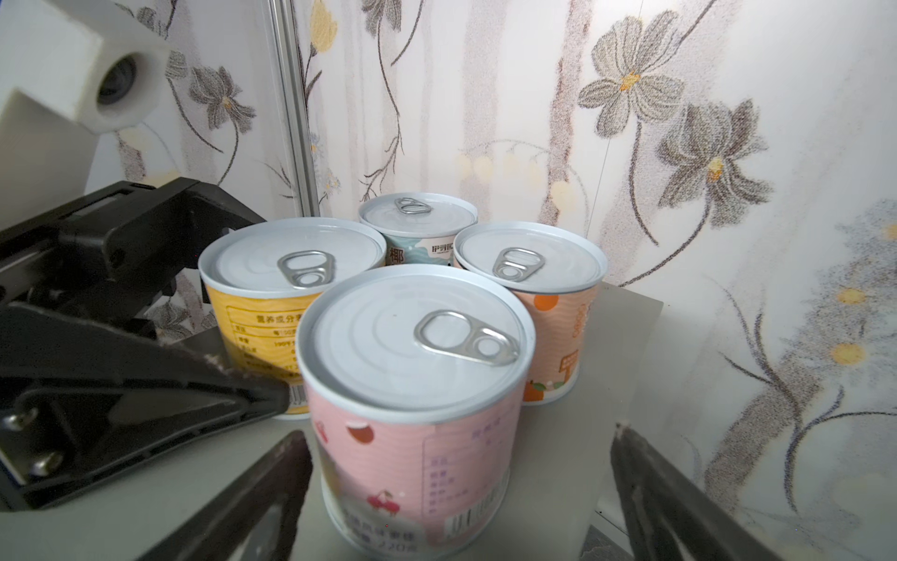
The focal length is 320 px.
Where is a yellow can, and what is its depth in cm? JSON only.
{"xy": [272, 300], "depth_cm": 11.6}
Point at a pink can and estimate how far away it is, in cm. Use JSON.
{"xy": [416, 389], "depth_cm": 8.2}
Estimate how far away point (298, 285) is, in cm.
12.1
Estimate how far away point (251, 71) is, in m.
0.579
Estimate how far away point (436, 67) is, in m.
0.439
